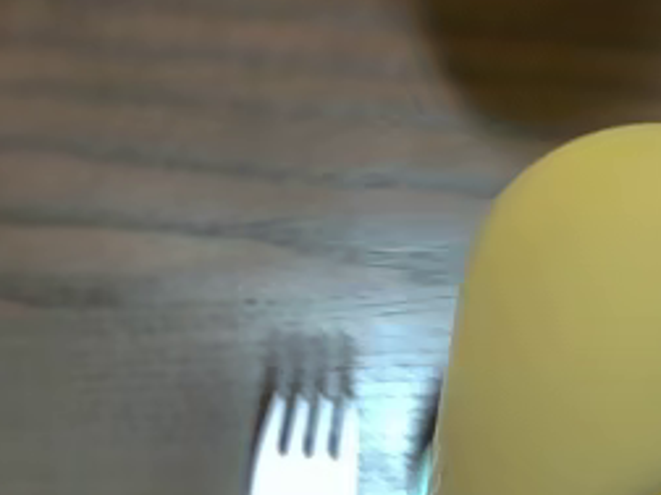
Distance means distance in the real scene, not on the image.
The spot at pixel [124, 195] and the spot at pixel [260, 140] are 0.03 m apart.
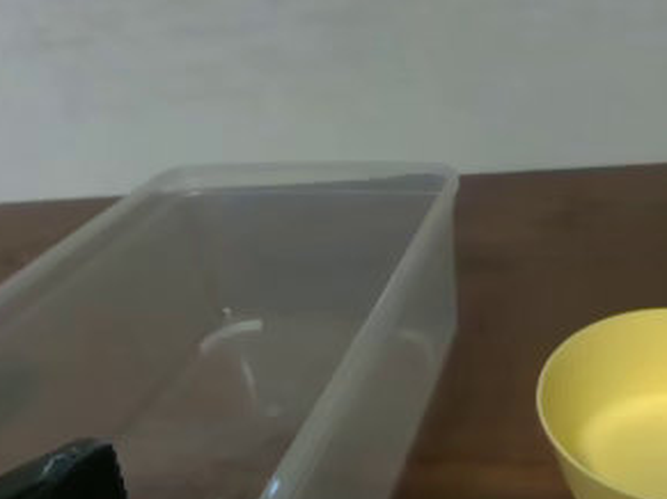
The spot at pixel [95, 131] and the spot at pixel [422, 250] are 0.44 m apart.
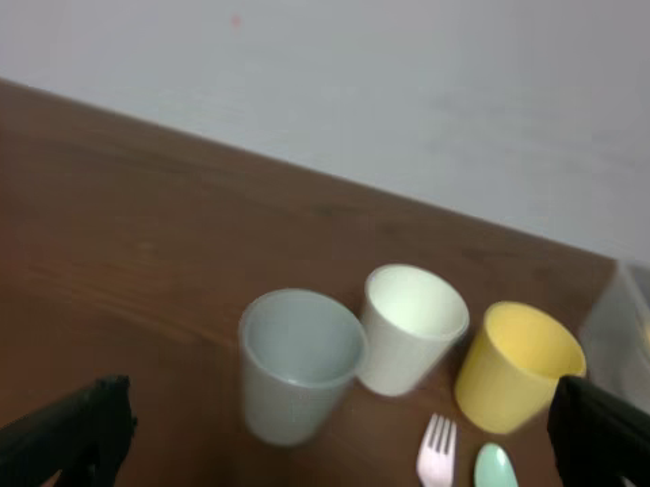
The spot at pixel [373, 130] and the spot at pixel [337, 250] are 0.19 m apart.
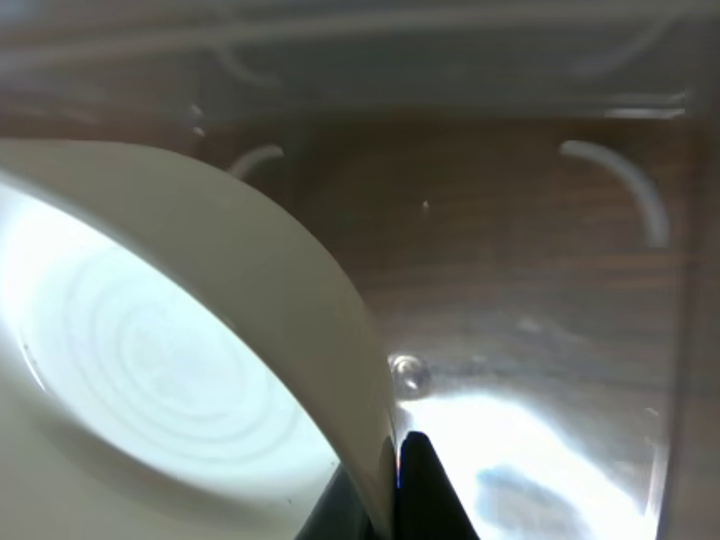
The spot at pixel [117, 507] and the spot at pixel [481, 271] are 0.12 m apart.
